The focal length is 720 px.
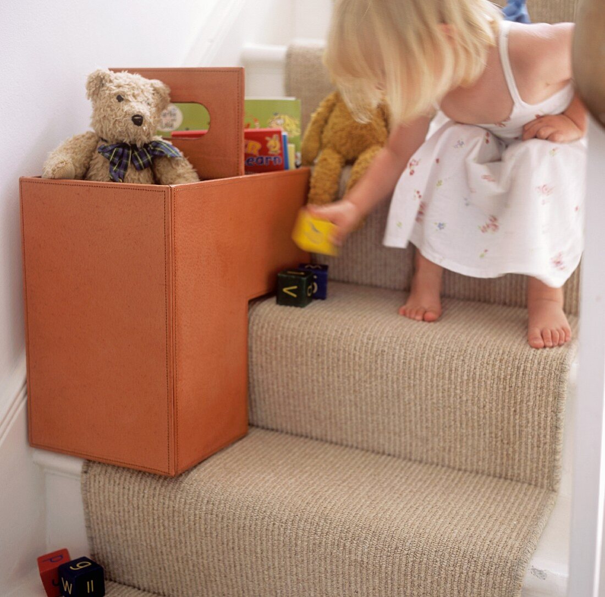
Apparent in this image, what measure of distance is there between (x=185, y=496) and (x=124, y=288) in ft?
1.03

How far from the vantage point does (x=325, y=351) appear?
1.15 m

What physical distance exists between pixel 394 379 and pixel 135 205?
460 millimetres

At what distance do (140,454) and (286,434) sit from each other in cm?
26

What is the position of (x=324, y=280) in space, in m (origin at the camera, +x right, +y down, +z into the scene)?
(0.04, -0.03, 1.28)

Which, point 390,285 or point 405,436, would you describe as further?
point 390,285

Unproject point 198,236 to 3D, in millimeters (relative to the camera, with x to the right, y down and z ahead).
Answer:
(-151, -89, 1052)

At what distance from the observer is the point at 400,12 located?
3.32ft

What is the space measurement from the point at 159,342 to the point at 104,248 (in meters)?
0.16

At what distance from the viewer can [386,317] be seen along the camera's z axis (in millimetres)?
1196

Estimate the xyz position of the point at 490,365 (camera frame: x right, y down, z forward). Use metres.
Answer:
(0.27, 0.10, 1.04)

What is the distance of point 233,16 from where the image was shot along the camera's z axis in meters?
1.59

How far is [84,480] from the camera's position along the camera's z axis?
3.71 ft

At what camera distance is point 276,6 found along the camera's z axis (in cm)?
187

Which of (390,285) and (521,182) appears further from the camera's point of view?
(390,285)

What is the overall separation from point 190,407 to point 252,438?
0.17 metres

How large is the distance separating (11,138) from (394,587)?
2.71 ft

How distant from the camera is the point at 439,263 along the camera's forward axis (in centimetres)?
123

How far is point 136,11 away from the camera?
4.29ft

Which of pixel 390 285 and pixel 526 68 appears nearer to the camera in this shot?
pixel 526 68

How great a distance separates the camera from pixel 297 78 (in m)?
1.62
